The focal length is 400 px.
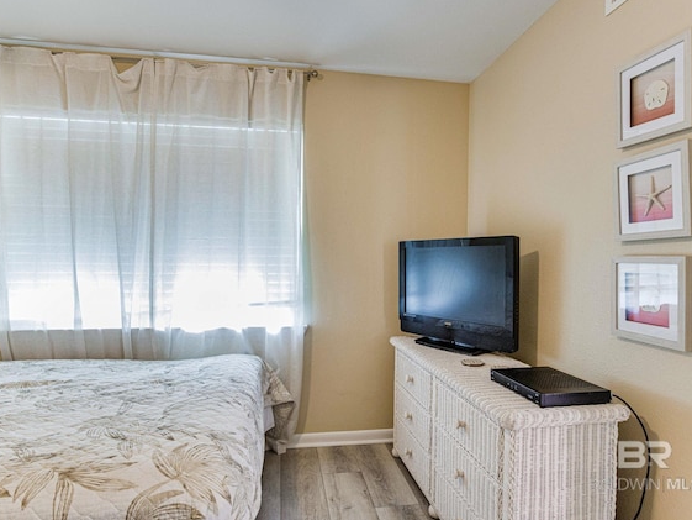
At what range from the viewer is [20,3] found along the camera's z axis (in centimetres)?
205

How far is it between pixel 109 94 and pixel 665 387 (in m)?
3.12

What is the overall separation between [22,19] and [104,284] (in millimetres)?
1510

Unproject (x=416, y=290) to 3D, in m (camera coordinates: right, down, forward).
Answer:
(0.45, 0.20, 2.58)

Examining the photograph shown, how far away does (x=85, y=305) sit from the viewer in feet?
8.15

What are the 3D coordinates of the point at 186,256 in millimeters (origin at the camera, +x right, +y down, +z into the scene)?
(-1010, -23, 2566)

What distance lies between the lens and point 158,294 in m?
2.54

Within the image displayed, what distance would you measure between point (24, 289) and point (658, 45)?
3.33 meters

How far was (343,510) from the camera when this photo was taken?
2086 millimetres

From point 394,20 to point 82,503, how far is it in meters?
2.41

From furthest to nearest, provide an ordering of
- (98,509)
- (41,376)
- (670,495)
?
(41,376), (670,495), (98,509)

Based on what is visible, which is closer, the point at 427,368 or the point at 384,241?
the point at 427,368

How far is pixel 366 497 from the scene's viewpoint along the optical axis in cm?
221

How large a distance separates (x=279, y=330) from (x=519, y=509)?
1697mm

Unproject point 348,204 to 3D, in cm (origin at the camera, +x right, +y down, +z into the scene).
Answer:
(2, -38, 280)

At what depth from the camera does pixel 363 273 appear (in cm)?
283

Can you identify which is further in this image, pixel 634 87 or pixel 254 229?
pixel 254 229

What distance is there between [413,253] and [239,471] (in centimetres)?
168

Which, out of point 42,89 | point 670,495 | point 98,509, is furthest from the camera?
point 42,89

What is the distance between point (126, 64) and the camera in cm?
257

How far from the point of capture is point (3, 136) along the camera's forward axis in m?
2.40

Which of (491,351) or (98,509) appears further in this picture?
(491,351)

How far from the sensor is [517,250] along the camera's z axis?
1.94 metres
